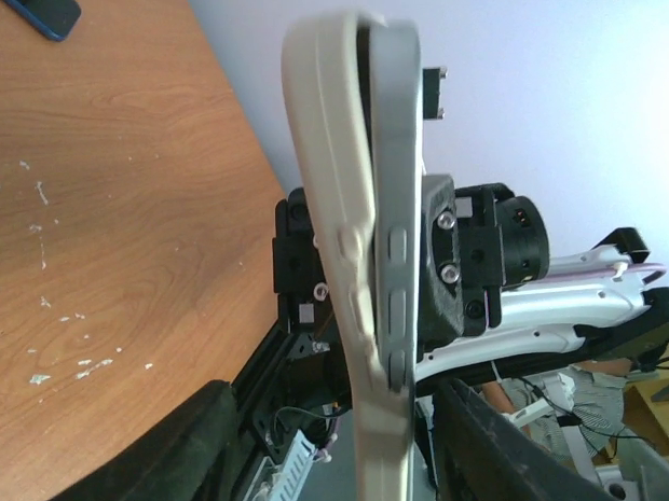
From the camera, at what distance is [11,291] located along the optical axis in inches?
11.09

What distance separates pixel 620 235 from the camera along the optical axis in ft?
1.235

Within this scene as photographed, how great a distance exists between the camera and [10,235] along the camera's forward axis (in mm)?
294

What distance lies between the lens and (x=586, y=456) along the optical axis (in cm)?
72.6

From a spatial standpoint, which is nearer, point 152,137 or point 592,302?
point 592,302

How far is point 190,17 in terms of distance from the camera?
2.125ft

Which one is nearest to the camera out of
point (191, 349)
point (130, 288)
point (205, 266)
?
point (130, 288)

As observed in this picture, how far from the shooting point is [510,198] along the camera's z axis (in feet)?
0.877

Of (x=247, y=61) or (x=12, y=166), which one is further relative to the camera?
(x=247, y=61)

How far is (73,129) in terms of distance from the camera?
1.233ft

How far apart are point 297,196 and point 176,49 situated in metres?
0.507

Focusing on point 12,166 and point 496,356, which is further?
point 496,356

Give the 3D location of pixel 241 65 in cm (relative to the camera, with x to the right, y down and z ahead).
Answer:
(-16.0, -31.7, 71.7)

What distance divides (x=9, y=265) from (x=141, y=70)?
30.7 centimetres

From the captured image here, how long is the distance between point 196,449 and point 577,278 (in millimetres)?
362

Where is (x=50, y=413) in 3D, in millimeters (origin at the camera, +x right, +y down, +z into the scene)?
(-191, 109, 277)

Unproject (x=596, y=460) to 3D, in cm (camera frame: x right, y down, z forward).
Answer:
(46.3, 37.2, 74.4)

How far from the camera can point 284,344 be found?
55.8 cm

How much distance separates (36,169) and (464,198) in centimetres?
32.8

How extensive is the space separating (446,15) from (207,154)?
0.408 meters

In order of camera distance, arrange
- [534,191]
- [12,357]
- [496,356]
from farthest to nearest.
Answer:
[534,191], [496,356], [12,357]

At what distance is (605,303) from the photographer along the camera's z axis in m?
0.346

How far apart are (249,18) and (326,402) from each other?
60.9 cm
